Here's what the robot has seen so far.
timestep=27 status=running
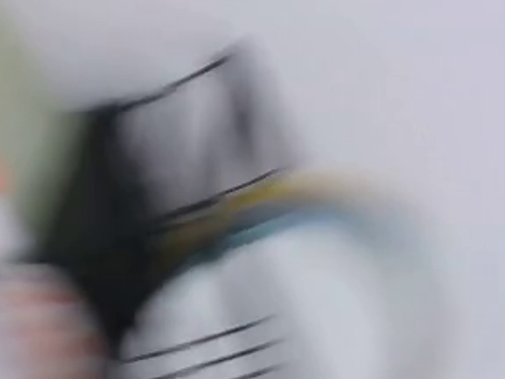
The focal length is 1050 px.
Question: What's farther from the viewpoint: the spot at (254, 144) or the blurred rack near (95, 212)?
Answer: spot at (254, 144)

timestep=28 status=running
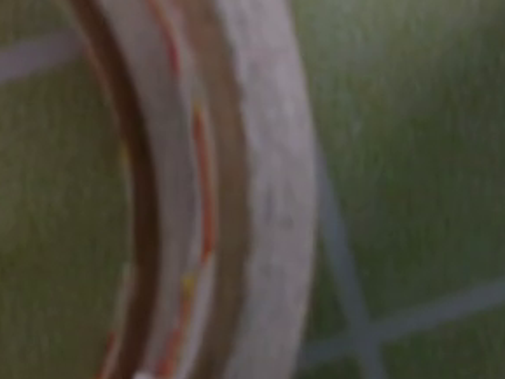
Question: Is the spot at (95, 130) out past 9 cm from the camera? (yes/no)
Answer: yes

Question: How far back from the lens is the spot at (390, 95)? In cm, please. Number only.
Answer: 13.0

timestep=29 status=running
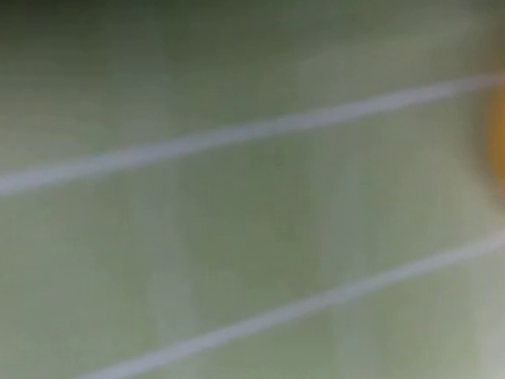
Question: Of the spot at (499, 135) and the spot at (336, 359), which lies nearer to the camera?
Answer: spot at (336, 359)

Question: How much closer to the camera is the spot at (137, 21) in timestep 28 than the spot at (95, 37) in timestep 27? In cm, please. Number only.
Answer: 67.6

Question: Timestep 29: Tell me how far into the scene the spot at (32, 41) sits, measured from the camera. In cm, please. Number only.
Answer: 21.2

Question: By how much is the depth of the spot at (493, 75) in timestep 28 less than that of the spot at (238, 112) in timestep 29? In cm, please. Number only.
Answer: 11.2

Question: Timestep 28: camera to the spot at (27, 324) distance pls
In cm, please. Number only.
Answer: 12.1

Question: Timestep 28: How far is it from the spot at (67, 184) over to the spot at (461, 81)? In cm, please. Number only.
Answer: 4.9

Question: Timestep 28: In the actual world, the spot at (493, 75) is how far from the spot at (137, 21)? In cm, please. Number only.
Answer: 4.7

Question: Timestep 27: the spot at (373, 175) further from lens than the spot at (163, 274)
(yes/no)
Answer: yes

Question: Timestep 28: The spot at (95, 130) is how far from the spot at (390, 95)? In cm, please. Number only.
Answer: 3.6

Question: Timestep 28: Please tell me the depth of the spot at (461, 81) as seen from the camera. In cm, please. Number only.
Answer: 13.1

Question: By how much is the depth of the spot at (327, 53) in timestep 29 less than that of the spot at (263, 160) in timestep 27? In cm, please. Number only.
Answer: 56.6

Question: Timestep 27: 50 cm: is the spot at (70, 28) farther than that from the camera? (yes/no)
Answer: yes

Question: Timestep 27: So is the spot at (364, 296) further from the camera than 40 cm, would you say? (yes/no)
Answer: yes

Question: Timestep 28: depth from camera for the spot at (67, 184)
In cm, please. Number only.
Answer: 12.2

